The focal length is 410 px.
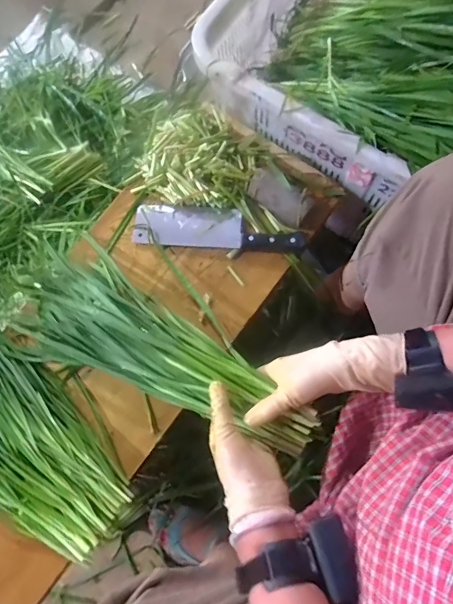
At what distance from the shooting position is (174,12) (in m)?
1.23

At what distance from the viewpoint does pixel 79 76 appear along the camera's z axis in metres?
1.09

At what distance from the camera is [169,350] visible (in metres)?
0.52

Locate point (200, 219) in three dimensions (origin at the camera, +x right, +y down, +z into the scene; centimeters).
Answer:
(-4.3, -13.7, 67.6)

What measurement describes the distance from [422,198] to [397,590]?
37.1 centimetres

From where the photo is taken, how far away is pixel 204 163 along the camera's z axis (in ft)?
2.21

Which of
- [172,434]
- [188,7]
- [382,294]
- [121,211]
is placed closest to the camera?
[382,294]

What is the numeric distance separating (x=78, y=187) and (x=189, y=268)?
44.1 centimetres

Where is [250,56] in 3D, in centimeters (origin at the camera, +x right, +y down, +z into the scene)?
(4.9, -50.7, 84.1)

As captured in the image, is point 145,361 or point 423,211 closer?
point 423,211

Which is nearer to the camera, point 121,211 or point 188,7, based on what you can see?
point 121,211

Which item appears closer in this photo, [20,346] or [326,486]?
[326,486]

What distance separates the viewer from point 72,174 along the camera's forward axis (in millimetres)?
924

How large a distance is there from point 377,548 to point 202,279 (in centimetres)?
42.7

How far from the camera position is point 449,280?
444 millimetres

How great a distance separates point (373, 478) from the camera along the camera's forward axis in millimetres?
416

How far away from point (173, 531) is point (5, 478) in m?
0.35

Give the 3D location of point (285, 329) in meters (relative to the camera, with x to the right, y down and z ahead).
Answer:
(0.117, 0.054, 0.804)

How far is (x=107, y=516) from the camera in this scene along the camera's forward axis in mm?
535

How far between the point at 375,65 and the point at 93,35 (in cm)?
86.4

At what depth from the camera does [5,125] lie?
954 mm

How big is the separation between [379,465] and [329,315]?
14.84 inches

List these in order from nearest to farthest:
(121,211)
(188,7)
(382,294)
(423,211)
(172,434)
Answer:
(423,211)
(382,294)
(121,211)
(172,434)
(188,7)
